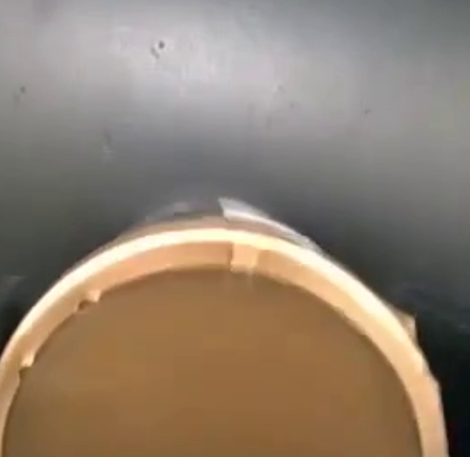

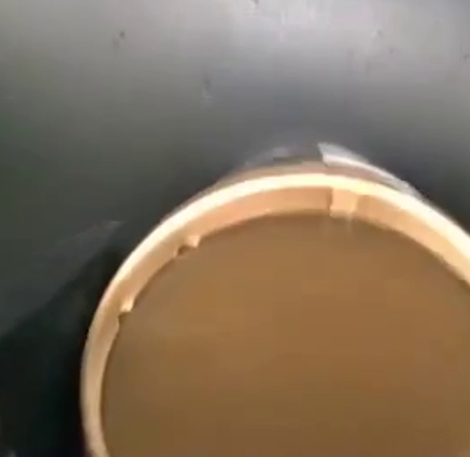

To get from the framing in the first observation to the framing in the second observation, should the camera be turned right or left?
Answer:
left
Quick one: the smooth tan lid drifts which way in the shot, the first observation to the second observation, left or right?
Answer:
right
